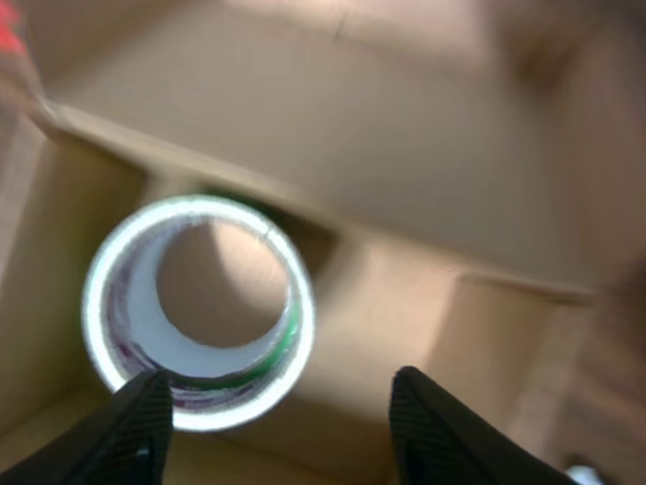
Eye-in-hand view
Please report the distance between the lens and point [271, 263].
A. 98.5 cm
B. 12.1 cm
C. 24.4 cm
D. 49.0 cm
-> C
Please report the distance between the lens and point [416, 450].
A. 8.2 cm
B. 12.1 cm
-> A
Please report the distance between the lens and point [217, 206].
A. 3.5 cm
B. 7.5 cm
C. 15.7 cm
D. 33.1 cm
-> C
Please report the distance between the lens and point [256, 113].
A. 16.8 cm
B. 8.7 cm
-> A
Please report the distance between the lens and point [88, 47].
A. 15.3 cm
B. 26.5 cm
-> A
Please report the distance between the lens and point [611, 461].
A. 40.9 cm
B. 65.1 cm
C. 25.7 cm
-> C
